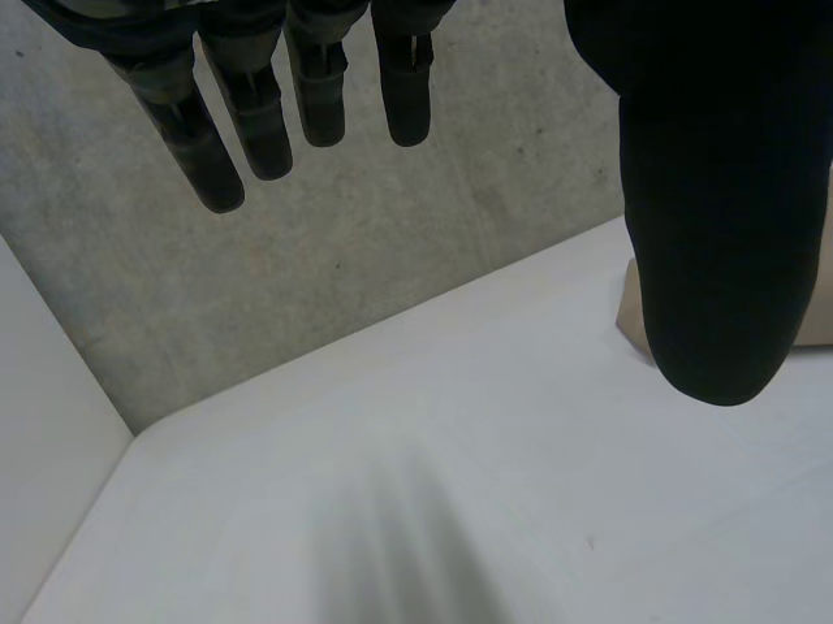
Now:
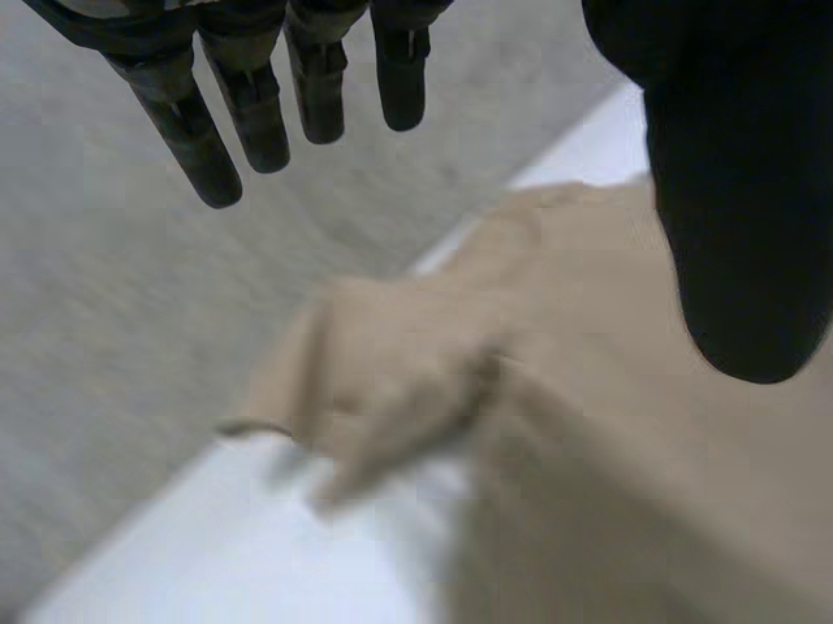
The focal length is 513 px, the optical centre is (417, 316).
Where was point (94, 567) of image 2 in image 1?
[209, 407]
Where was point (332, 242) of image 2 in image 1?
[477, 205]
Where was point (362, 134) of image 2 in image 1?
[535, 117]
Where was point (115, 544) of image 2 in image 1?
[227, 395]
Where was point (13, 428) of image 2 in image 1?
[183, 276]
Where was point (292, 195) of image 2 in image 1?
[457, 153]
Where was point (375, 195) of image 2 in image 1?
[528, 175]
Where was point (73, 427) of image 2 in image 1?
[225, 291]
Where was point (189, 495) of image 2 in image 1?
[299, 377]
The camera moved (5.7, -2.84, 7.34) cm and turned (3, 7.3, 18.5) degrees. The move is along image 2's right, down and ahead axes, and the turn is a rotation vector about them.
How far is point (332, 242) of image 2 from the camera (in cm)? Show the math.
Same point in image 1: (477, 205)
Lens distortion: small
Without the rotation = (477, 205) rotated by (-3, -7.3, -18.5) degrees = (379, 230)
Parallax in x = 379 - 332 = 47 px
Pixels from centre = 379 - 417 = -38 px
Depth = (focal length * move right - pixels from centre * move ahead) / parallax = (513 * 5.7 - (-38) * 7.34) / 47 = (2924.1 - (-278.92)) / 47 = 3203.02 / 47 = 68.1 cm
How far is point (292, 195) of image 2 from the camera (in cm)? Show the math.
Same point in image 1: (457, 153)
Lens distortion: small
Without the rotation = (457, 153) rotated by (-3, -7.3, -18.5) degrees = (344, 187)
Parallax in x = 344 - 292 = 52 px
Pixels from centre = 344 - 417 = -73 px
Depth = (focal length * move right - pixels from centre * move ahead) / parallax = (513 * 5.7 - (-73) * 7.34) / 52 = (2924.1 - (-535.82)) / 52 = 3459.92 / 52 = 66.5 cm
